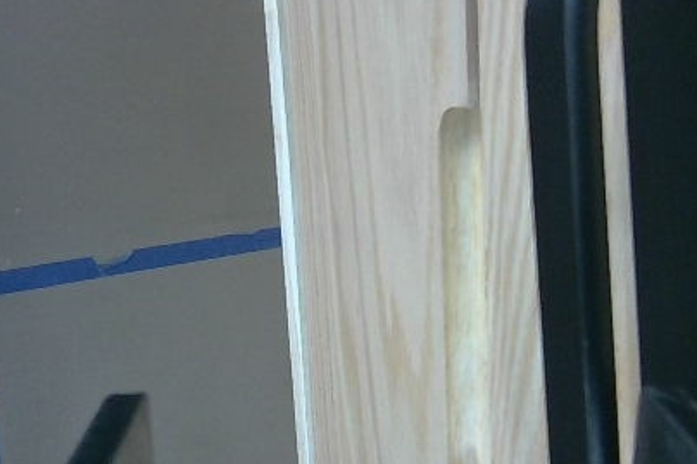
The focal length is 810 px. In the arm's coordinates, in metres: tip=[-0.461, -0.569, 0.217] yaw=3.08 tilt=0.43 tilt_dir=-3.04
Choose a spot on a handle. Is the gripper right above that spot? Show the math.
Handle: at (570, 244)
Where the gripper would land: (170, 250)
Error right in the image: about 0.024 m
Error up in the image: about 0.037 m
Image right, in the arm's axes = (cos(yaw), sin(yaw)) = (cos(3.08), sin(3.08)) = (-0.998, 0.062)
Image up, in the arm's axes = (-sin(yaw), cos(yaw)) = (-0.062, -0.998)
Move = error right * image right + error up * image up = 0.024 * (-0.998, 0.062) + 0.037 * (-0.062, -0.998) = (-0.026, -0.035) m
Goal = tip + move = (-0.461, -0.569) + (-0.026, -0.035) = (-0.487, -0.604) m
Length of the move = sqrt((-0.026)^2 + (-0.035)^2) = 0.044 m
Lined up (within 0.02 m)? 0.044 >= 0.02, so no
